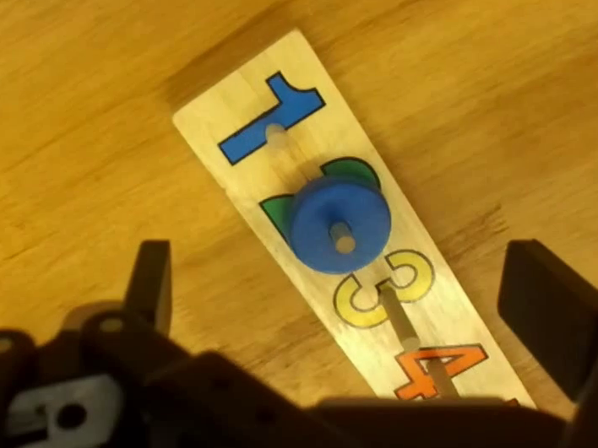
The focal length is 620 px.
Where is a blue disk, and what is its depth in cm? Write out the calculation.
Position in the image: (334, 200)
Opposite edges: (289, 222), (390, 228)
Size in the image = √((390 - 289)² + (228 - 222)²) = 101 px
Actual size ≈ 3.7 cm
Depth = focal length · actual size / size in the image = 620 · 3.7 / 101 = 22.7 cm
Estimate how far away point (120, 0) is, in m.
0.207
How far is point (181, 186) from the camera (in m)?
0.233
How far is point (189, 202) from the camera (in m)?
0.236
